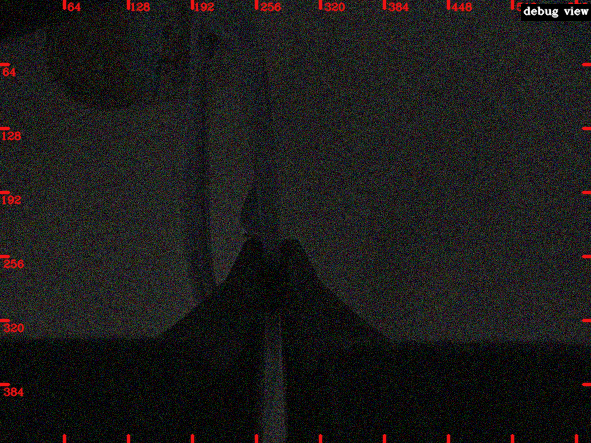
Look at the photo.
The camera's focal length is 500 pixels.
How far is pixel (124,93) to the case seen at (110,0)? approximately 6.3 cm
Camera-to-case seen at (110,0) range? approximately 31.1 cm
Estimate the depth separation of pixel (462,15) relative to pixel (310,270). approximately 16.3 cm
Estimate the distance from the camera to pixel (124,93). approximately 31.0 cm
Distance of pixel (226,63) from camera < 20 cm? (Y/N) N
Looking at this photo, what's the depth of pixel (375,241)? approximately 29.3 cm
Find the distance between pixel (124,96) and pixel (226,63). approximately 6.8 cm
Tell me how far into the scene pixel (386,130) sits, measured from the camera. approximately 29.1 cm
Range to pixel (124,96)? approximately 30.9 cm
